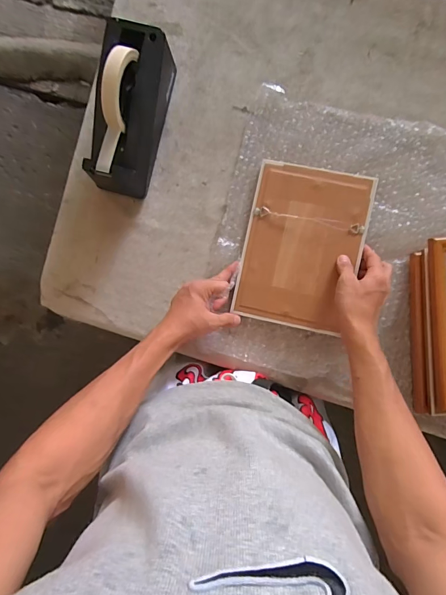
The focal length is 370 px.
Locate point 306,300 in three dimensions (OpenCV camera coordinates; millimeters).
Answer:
(121, 5, 530)

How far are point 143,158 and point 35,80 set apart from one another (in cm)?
114.3

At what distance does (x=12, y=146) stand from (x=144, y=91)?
1130 millimetres

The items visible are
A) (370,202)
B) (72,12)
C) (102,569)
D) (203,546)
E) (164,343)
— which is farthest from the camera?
(72,12)

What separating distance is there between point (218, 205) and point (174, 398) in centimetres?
29.1

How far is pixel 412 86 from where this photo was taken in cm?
52.4

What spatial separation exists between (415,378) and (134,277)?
0.445 meters

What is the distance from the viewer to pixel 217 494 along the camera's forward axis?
249 mm

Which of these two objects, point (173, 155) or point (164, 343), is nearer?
point (164, 343)

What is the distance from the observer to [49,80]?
4.349ft

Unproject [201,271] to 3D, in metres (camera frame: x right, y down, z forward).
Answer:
(-0.033, -0.040, 0.562)

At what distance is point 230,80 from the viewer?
1.799 feet

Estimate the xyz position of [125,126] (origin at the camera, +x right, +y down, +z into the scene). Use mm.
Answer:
(-128, -223, 478)

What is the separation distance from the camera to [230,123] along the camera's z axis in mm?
551

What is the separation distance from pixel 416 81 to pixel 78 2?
1.360 metres

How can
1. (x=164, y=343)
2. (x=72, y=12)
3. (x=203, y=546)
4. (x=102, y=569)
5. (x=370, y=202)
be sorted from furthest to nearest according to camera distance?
(x=72, y=12) → (x=370, y=202) → (x=164, y=343) → (x=203, y=546) → (x=102, y=569)

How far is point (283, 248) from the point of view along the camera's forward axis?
20.98 inches

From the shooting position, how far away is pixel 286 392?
1.867 ft

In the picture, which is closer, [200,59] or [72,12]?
[200,59]

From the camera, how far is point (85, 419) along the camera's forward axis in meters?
0.365

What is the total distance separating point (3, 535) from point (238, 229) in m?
0.441

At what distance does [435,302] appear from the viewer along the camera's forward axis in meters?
0.493

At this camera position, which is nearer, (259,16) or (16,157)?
(259,16)
